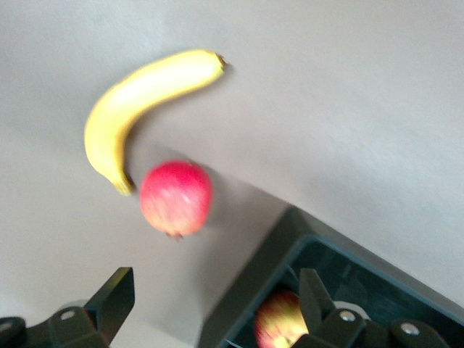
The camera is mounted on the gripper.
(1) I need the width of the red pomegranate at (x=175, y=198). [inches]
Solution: 2.9in
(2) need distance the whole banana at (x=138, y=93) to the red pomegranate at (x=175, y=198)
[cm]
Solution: 11.0cm
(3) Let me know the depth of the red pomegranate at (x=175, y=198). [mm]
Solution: 270mm
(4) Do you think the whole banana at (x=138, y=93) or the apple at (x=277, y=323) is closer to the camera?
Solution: The whole banana
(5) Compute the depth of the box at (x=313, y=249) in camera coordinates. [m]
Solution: 0.359m
